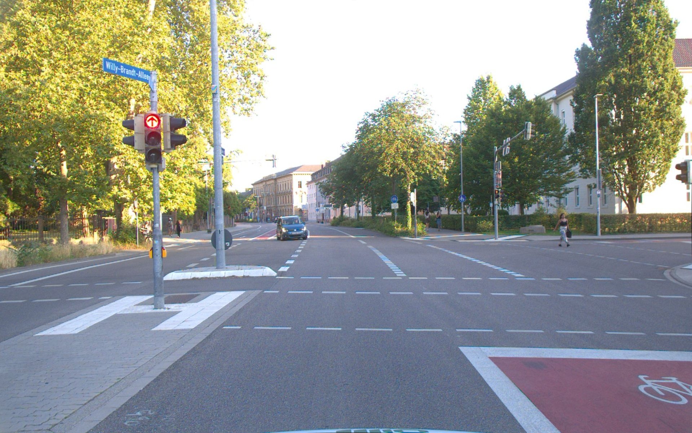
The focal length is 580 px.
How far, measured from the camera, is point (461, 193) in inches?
1863

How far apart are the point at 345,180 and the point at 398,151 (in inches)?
1008

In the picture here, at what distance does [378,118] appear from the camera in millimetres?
51179

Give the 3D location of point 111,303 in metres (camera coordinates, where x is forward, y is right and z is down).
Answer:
(11.07, -4.56, 1.64)

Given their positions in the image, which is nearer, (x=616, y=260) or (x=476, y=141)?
(x=616, y=260)

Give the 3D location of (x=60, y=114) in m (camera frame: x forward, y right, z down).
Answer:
(24.08, -12.07, -3.86)

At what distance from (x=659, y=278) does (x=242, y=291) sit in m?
10.7

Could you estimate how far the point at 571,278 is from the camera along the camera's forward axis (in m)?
14.9

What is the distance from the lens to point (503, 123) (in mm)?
46725

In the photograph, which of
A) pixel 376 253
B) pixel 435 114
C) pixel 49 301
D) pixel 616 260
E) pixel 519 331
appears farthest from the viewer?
pixel 435 114

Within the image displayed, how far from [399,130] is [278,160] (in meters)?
8.89

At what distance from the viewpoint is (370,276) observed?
49.9ft

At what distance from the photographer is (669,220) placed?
37.7 meters

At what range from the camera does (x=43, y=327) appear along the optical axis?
349 inches

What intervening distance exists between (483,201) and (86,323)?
42.1m

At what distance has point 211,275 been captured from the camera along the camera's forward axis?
1535 centimetres

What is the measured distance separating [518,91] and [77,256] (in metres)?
35.6

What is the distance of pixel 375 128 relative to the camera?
49.2 m

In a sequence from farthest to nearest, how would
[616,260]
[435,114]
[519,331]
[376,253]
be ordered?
[435,114]
[376,253]
[616,260]
[519,331]

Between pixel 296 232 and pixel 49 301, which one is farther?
pixel 296 232

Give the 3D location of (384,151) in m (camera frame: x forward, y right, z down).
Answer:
(44.53, 2.46, -4.45)

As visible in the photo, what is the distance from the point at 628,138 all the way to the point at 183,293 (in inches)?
1398

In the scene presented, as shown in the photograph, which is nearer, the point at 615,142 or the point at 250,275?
the point at 250,275
